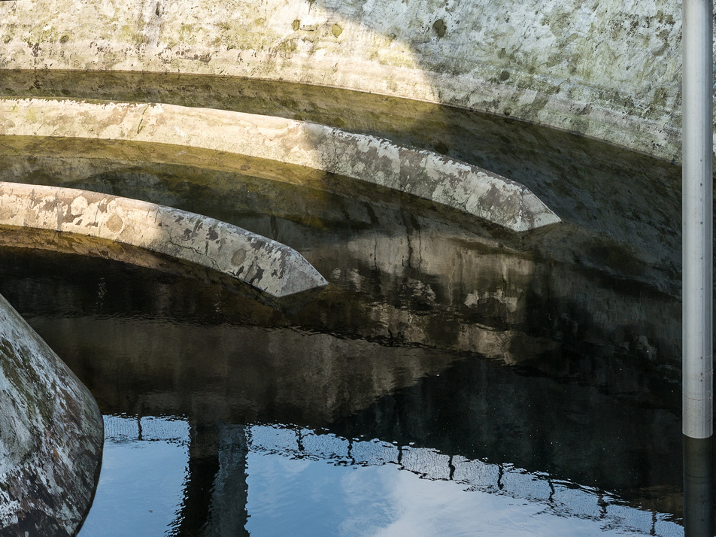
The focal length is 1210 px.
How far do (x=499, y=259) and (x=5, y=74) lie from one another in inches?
530

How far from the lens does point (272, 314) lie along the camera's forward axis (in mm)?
13252

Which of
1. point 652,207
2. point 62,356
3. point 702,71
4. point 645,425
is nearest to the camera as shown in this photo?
point 702,71

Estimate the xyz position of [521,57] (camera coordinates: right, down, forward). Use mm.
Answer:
(2690, -3472, 19772)

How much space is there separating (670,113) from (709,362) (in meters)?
8.32

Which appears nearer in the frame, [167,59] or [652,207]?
[652,207]

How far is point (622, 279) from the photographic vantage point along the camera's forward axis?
44.4ft

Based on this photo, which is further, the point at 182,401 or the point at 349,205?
the point at 349,205

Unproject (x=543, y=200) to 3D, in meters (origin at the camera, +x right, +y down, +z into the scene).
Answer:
(2.43, -0.89, 15.75)

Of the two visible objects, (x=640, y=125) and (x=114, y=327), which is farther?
(x=640, y=125)

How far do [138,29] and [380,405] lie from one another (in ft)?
48.2

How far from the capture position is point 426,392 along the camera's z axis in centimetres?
1140

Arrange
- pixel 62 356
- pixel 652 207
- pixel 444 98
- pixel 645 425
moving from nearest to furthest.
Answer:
pixel 645 425 → pixel 62 356 → pixel 652 207 → pixel 444 98

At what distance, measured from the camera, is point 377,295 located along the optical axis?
1357 cm

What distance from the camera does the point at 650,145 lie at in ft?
56.5

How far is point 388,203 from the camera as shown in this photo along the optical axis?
16.2 metres

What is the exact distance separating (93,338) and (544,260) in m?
5.18

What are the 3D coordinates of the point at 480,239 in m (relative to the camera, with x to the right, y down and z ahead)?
(1.51, -0.36, 14.84)

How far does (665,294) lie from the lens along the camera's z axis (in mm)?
13045

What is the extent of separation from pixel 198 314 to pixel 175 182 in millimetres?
4513

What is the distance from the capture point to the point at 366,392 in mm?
11499

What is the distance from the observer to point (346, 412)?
36.6ft

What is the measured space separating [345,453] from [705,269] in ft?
11.2
